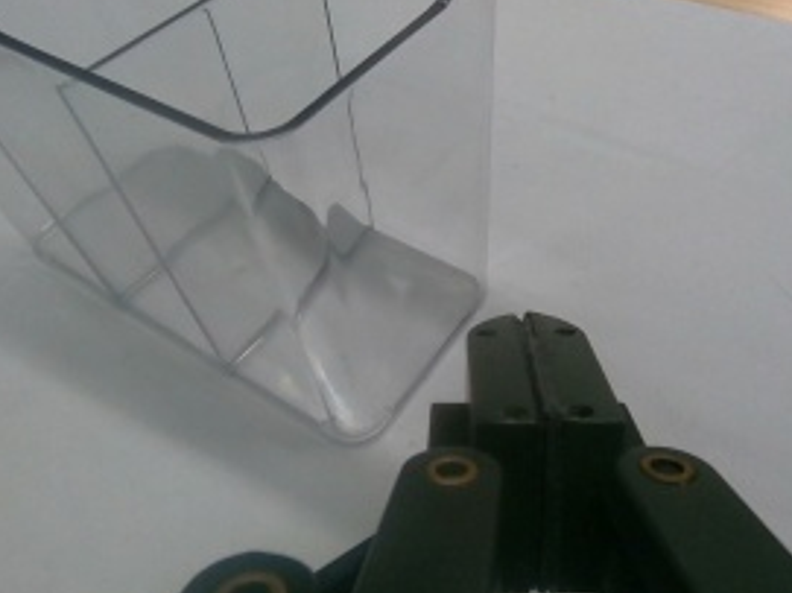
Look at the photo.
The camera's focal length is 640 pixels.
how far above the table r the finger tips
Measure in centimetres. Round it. 4
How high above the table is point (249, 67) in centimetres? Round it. 2
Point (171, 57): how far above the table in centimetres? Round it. 3
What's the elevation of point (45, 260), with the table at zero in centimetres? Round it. 0
